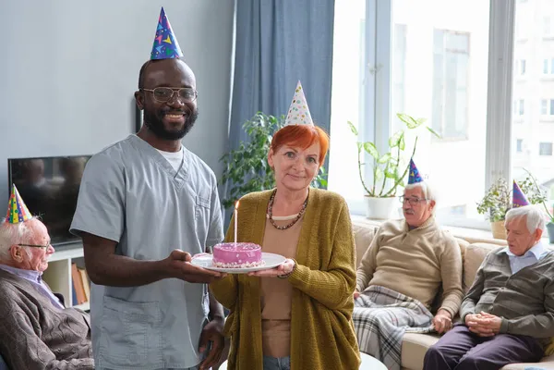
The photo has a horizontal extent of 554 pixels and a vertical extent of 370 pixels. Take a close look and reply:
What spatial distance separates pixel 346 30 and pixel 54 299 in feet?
9.33

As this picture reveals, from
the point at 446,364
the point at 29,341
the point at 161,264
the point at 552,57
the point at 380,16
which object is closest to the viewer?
the point at 161,264

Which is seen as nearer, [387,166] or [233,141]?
[387,166]

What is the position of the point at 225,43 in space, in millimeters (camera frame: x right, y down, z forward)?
(-386, -1069, 5137)

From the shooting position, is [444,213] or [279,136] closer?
[279,136]

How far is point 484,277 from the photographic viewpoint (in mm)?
3264

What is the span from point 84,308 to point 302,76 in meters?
2.11

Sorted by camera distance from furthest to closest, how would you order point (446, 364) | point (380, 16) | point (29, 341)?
point (380, 16), point (446, 364), point (29, 341)

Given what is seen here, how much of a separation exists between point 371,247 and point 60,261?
5.85ft

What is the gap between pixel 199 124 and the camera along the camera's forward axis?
5.00 meters

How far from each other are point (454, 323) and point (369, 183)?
155cm

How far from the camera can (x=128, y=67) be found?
455 cm

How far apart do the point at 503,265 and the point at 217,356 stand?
1.89m

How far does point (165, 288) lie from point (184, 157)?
0.33 m

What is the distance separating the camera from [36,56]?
13.4 ft

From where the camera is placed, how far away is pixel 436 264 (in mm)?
3504

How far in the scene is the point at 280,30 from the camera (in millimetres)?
4836

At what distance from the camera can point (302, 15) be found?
472 cm

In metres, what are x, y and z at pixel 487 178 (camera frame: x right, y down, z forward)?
(1.26, -0.04, 4.08)

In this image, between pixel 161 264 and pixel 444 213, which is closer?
pixel 161 264

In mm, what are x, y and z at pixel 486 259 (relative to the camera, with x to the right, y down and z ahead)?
(1014, 360, 3301)

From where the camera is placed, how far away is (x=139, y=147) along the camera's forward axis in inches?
64.9

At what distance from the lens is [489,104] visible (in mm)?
4012
